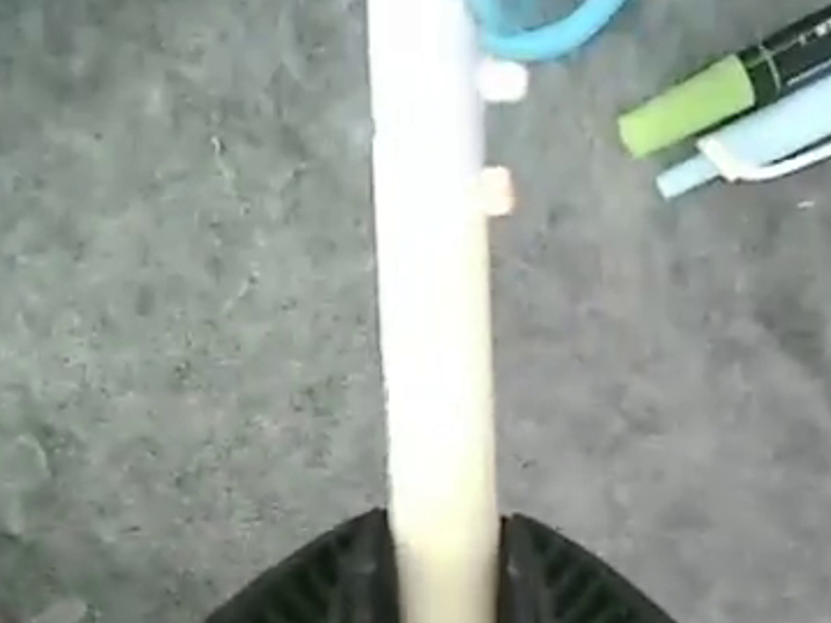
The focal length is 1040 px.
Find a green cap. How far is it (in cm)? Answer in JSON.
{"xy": [718, 93], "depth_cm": 19.8}
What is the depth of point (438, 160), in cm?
11.8
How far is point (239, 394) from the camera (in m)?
0.226
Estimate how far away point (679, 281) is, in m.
0.220
